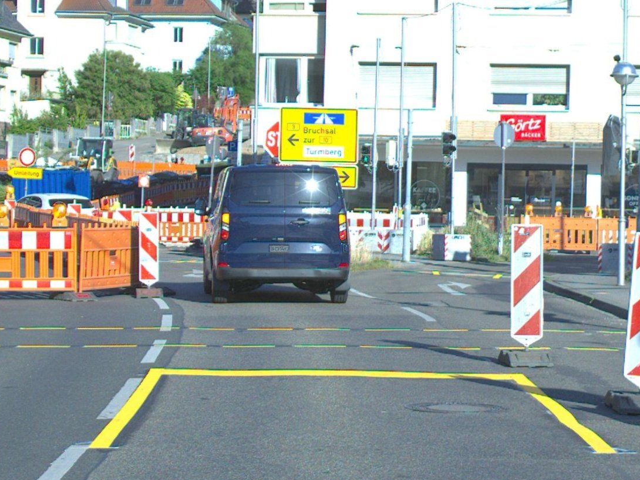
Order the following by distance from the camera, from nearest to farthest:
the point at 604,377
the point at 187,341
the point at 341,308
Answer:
the point at 604,377 → the point at 187,341 → the point at 341,308

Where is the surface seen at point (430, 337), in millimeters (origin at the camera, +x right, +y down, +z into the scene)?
(1210, 1061, 21913)

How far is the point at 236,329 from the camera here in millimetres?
23014

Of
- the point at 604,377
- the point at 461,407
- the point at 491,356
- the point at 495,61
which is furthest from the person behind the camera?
the point at 495,61

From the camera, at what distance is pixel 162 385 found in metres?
16.0

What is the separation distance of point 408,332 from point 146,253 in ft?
30.2

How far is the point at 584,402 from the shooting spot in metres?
15.1

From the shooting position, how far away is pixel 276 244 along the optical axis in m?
27.9

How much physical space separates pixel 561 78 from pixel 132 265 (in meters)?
34.4

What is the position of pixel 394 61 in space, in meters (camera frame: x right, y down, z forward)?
(2.39, -5.64, 63.76)

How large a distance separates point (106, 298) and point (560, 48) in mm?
35575

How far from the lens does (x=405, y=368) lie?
18034mm

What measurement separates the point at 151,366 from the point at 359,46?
153ft

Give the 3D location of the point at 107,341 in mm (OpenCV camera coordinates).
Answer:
(-2213, 1052, 20937)

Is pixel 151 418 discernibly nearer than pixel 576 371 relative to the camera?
Yes

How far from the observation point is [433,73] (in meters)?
63.5

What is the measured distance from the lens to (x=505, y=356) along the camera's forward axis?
19.3 m

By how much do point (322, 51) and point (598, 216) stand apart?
41.8 ft

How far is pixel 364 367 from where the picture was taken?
17783mm

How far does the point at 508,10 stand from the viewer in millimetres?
62829

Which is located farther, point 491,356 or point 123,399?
point 491,356

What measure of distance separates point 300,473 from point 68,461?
4.46 ft

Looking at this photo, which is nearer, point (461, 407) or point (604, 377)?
point (461, 407)
